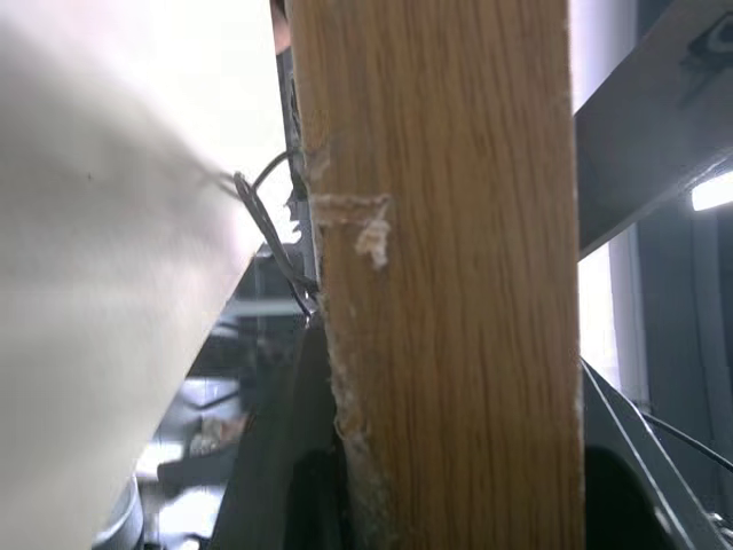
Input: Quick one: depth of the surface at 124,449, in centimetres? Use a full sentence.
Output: From the lens, the surface at 124,449 is about 17.3 centimetres away.
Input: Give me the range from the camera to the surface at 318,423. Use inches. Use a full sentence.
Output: The range from the camera to the surface at 318,423 is 2.6 inches.
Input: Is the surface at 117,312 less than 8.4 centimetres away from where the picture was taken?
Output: No
